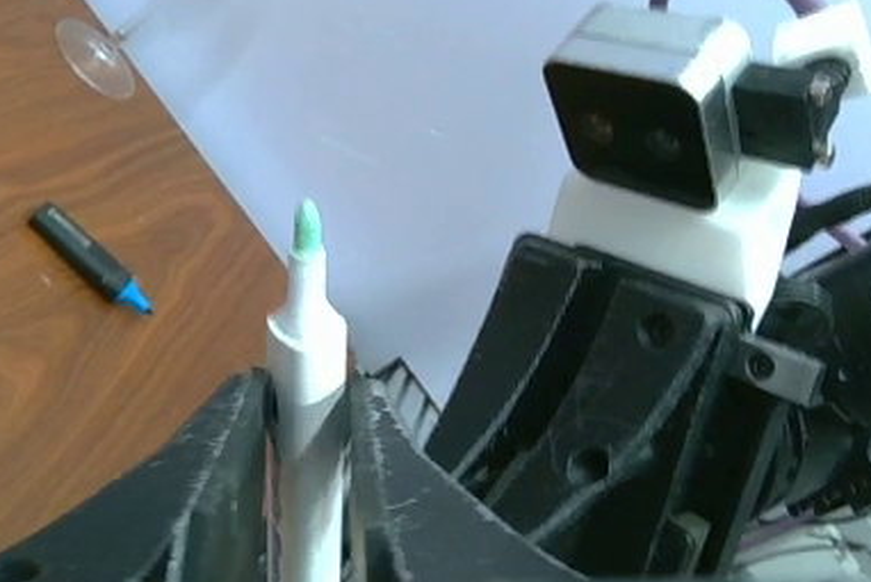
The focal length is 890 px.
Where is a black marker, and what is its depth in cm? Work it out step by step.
Pixel: (90, 259)
Edges: (36, 213), (149, 312)
Apparent span = √((149 − 36)² + (312 − 213)²) = 150 px
Real span ≈ 9.6 cm
Depth = focal length × real span ÷ apparent span = 890 × 9.6 ÷ 150 = 57.0 cm
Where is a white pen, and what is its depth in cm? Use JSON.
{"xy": [306, 332], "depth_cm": 13.5}
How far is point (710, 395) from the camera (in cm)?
19.6
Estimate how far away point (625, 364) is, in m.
0.19
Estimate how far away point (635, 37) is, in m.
0.20
